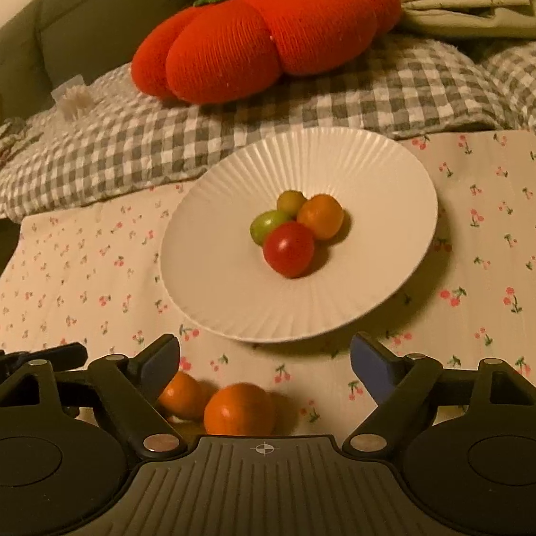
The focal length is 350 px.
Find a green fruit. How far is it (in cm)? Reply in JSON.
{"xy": [261, 227], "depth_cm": 27.8}
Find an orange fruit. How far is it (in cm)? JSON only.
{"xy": [321, 212], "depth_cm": 25.8}
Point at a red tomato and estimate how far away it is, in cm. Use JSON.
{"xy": [290, 246], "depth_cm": 24.7}
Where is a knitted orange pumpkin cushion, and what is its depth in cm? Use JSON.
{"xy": [316, 18], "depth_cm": 29.0}
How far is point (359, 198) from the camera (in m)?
0.279
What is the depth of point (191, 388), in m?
0.209
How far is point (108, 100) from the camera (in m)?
0.575
